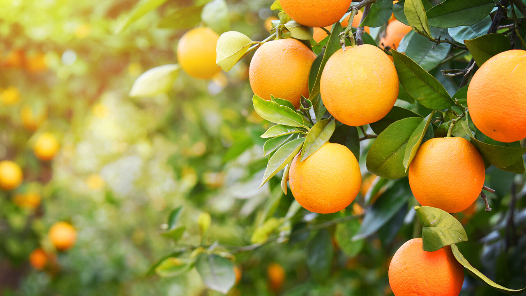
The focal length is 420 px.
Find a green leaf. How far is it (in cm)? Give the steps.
Position in the image: (325, 57)
Endpoints: (311, 99), (339, 22)
Size in pixels = √((339 - 311)² + (99 - 22)²) = 82 px
Actual size ≈ 8.2 cm
Depth = focal length · actual size / size in pixels = 420 · 8.2 / 82 = 42.0 cm
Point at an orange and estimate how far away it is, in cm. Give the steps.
Position in the image: (358, 85)
Endpoints: (345, 123), (372, 45)
Size in pixels = √((372 - 345)² + (123 - 45)²) = 83 px
Actual size ≈ 7.5 cm
Depth = focal length · actual size / size in pixels = 420 · 7.5 / 83 = 38.0 cm
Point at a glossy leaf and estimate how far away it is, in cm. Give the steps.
Position in the image: (421, 84)
Endpoints: (391, 51), (445, 108)
Size in pixels = √((445 - 391)² + (108 - 51)²) = 79 px
Actual size ≈ 7.5 cm
Depth = focal length · actual size / size in pixels = 420 · 7.5 / 79 = 39.9 cm
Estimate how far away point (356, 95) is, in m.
0.374
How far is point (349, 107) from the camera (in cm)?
37.8
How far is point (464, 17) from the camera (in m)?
0.407
